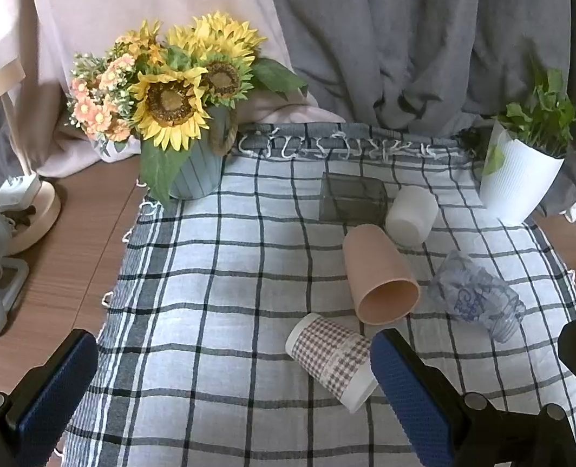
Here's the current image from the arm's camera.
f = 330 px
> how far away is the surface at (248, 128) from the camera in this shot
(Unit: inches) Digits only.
22.8
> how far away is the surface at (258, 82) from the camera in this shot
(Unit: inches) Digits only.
17.5
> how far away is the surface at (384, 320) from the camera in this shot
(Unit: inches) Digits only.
14.2
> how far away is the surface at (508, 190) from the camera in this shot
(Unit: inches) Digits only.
18.1
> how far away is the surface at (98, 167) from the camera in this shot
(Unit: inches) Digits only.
23.0
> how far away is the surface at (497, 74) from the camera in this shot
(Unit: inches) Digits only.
19.0
